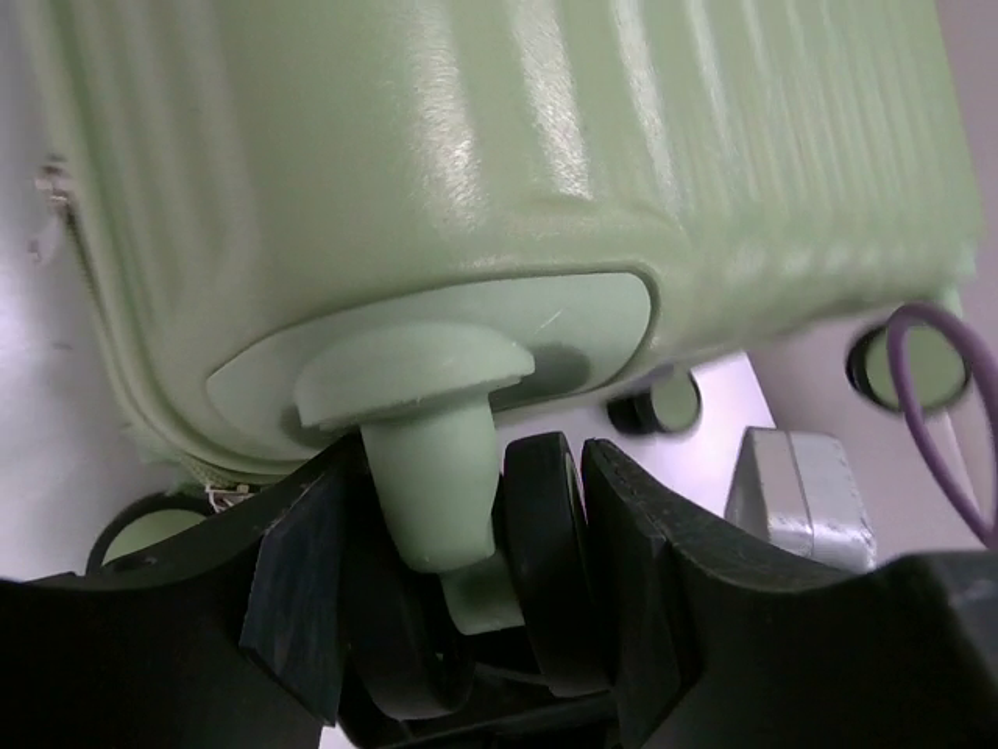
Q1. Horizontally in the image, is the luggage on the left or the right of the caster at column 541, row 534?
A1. left

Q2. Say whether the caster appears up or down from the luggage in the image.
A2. down

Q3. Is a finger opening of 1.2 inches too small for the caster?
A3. no

